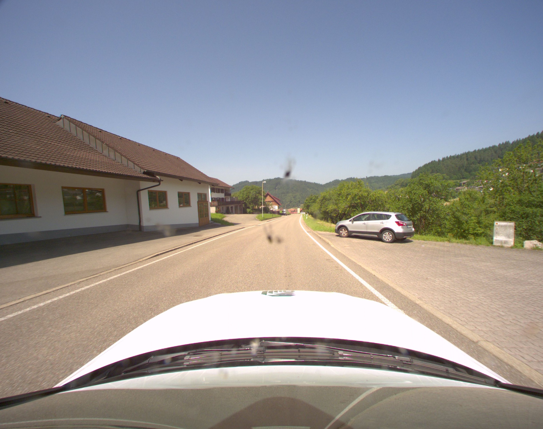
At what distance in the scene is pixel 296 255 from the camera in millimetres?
7426

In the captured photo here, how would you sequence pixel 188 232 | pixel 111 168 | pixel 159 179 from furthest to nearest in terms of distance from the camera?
pixel 188 232 > pixel 159 179 > pixel 111 168

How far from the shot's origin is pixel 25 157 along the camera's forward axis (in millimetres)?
7385

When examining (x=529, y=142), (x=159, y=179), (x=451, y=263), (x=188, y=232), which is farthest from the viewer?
(x=529, y=142)

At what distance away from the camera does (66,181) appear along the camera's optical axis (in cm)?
1087

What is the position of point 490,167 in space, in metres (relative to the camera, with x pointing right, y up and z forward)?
(26.92, 5.67, 25.36)

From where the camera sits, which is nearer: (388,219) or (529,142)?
(388,219)

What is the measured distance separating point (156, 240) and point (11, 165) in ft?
20.1

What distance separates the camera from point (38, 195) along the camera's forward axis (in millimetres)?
9648

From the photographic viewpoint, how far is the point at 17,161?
6824 millimetres

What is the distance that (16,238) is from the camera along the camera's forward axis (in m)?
8.79

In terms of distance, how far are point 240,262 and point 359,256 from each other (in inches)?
162

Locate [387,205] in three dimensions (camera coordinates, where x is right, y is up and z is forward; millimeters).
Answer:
(12287, 808, 22356)

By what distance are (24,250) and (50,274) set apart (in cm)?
439

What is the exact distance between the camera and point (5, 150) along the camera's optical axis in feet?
23.9

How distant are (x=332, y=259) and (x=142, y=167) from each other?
13.7 m

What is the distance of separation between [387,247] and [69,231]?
636 inches

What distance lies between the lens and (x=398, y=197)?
23259mm

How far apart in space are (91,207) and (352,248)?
51.3 feet

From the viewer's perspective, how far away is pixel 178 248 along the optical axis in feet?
30.5

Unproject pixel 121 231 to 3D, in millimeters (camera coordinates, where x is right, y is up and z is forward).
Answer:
(-10773, -1243, 14201)

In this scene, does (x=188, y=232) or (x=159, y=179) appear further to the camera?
(x=188, y=232)
